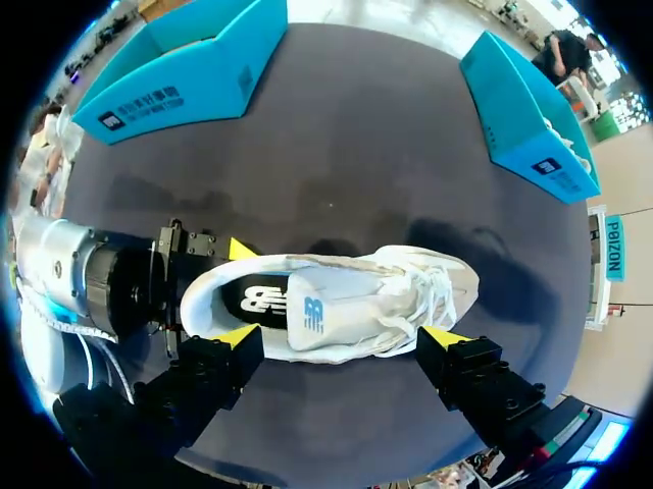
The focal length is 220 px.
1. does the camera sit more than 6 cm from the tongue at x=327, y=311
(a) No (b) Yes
(b)
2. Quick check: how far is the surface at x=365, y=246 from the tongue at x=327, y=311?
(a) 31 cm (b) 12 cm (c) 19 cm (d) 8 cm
(b)
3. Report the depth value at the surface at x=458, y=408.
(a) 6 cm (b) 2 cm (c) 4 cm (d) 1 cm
(a)
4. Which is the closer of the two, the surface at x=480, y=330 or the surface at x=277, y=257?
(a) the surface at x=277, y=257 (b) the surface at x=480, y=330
(a)
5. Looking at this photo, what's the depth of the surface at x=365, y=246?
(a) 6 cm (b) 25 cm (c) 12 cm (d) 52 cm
(b)
